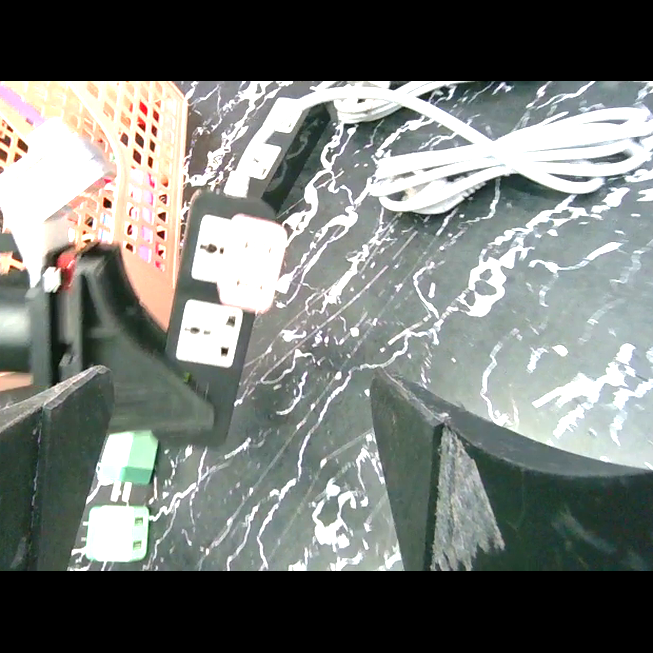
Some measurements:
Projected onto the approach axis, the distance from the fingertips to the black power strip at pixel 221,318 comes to 8.5cm.
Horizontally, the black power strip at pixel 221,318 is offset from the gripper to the left.
